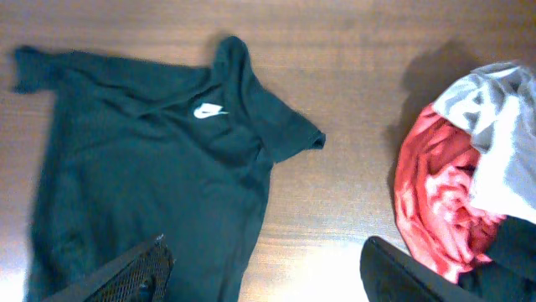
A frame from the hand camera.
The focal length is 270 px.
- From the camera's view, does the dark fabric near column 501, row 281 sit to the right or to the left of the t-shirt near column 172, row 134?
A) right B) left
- A
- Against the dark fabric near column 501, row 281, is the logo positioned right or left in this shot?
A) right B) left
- B
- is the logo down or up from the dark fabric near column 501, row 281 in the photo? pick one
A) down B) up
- B
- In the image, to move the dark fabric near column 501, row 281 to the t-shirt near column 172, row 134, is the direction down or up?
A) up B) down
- A
